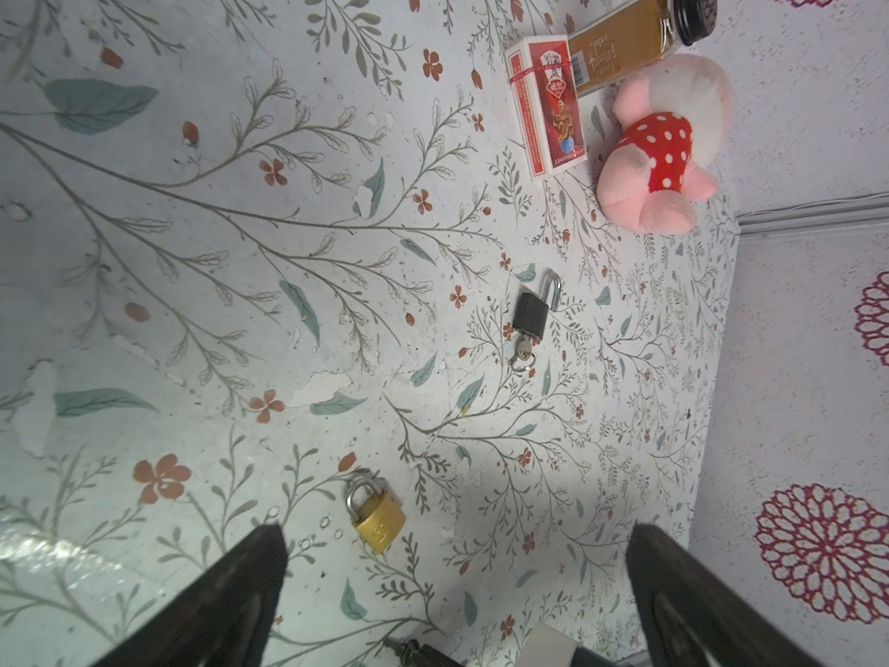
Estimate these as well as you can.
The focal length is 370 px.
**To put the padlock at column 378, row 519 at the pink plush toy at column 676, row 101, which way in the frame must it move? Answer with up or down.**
up

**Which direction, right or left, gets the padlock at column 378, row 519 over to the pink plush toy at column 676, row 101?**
right

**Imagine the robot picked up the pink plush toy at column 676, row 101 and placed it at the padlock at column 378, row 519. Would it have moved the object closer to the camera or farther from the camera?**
closer

